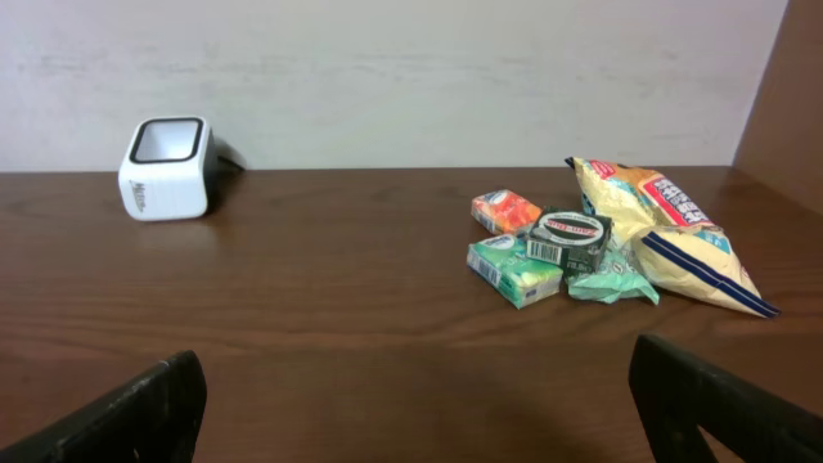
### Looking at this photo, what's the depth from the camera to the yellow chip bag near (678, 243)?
0.340 m.

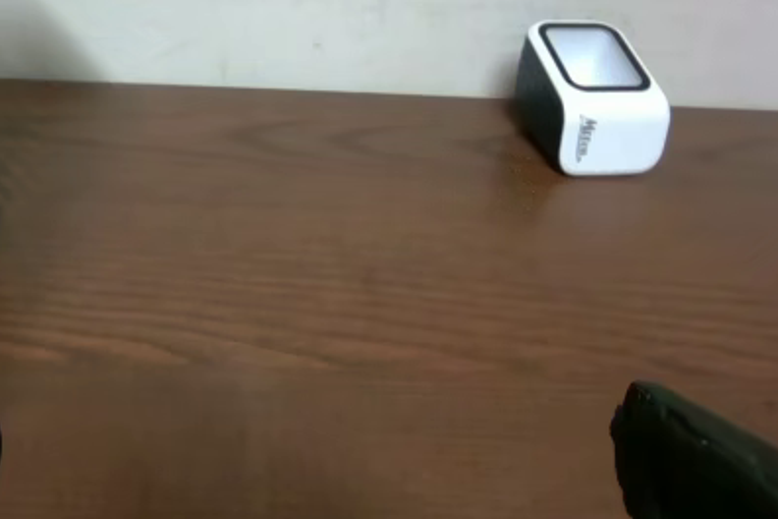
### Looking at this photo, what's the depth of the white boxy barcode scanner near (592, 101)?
0.459 m.

